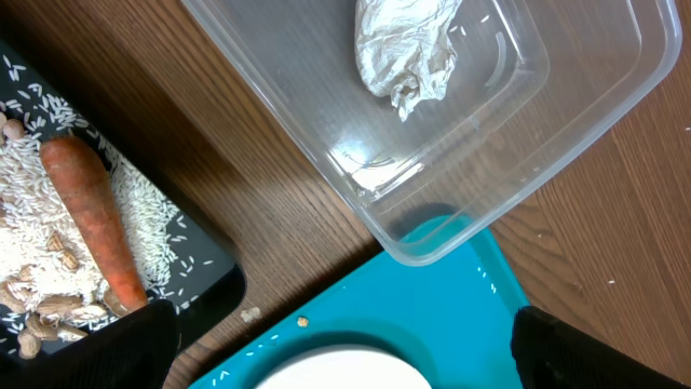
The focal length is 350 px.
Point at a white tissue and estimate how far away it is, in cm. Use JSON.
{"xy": [406, 55], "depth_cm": 21.1}
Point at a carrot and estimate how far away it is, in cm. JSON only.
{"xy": [78, 174], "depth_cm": 20.0}
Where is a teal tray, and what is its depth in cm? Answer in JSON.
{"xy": [428, 312], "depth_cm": 31.1}
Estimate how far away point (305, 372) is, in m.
0.283
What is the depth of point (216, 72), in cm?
22.9
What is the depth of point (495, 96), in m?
0.273
